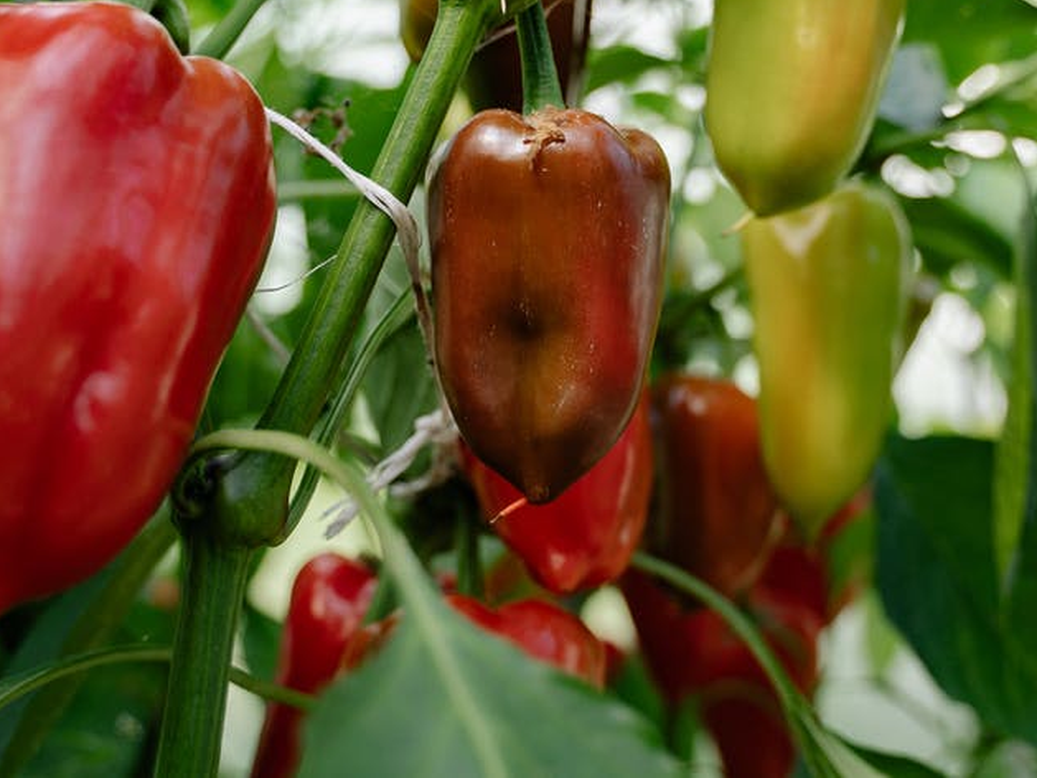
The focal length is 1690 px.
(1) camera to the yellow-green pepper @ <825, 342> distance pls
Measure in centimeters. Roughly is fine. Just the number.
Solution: 48
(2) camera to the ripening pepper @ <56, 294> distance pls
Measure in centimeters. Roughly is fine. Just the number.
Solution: 28
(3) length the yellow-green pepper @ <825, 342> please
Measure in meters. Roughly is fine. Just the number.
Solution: 0.10
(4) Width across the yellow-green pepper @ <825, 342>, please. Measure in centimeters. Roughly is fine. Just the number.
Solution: 4
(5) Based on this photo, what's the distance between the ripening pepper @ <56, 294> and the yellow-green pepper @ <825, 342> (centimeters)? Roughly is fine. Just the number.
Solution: 25
